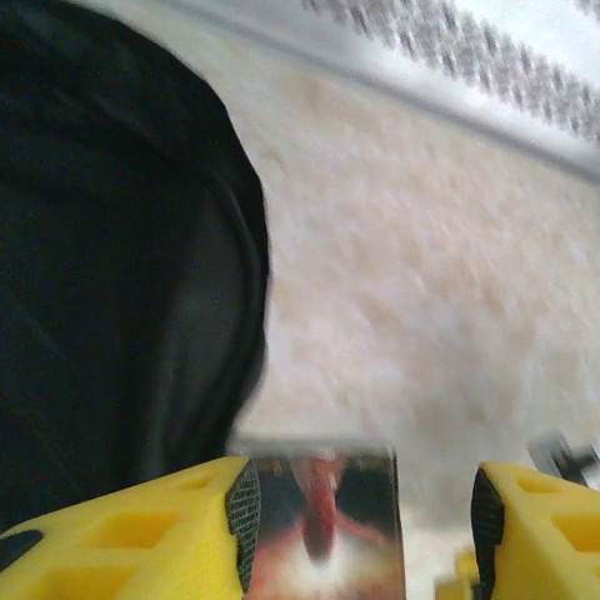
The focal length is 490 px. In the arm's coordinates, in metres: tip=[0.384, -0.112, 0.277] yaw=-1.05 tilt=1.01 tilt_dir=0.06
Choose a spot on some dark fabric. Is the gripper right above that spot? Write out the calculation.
Dark fabric: pixel (95, 250)
Where the gripper would land: (116, 502)
Offset right in the picture: about -0.044 m
Offset up in the picture: about 0.142 m
Picture right, in the arm's axes = (cos(yaw), sin(yaw)) = (cos(-1.05), sin(-1.05)) = (0.498, -0.867)
Picture up, in the arm's axes = (-sin(yaw), cos(yaw)) = (0.867, 0.498)
Move = offset right * picture right + offset up * picture up = -0.044 * (0.498, -0.867) + 0.142 * (0.867, 0.498) = (0.101, 0.109) m
Target = tip + move = (0.384, -0.112) + (0.101, 0.109) = (0.485, -0.003) m
Length of the move = sqrt(0.101^2 + 0.109^2) = 0.149 m
Lined up (within 0.02 m)? 0.149 >= 0.02, so no
